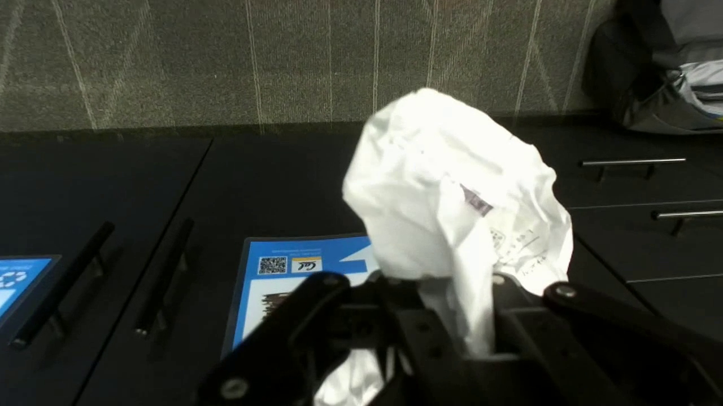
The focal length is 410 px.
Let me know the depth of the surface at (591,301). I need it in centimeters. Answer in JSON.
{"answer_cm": 11.3}
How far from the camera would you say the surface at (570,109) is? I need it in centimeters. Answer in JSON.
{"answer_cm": 87.8}
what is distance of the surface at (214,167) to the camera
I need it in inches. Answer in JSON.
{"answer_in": 24.1}
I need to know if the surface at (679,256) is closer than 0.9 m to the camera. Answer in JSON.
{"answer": true}
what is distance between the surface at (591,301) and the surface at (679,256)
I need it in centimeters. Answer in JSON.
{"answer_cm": 41.1}
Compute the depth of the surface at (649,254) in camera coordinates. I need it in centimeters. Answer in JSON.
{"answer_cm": 42.8}
